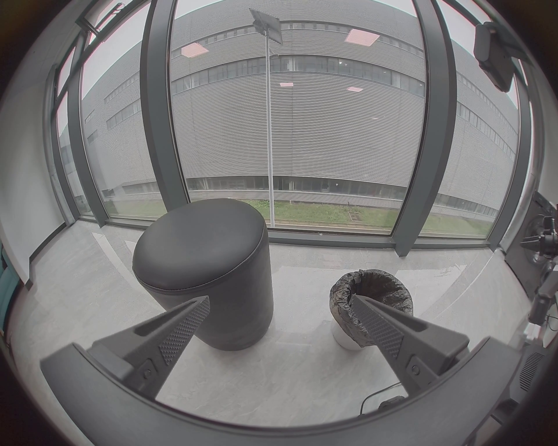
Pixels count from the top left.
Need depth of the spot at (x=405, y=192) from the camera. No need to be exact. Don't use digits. Seventy-two centimetres
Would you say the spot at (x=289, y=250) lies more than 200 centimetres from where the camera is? No
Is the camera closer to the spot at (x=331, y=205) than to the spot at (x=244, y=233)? No
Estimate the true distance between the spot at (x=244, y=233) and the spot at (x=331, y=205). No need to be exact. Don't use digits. Sixty-seven centimetres
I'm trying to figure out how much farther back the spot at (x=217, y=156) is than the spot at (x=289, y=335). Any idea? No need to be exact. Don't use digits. Twenty-six centimetres
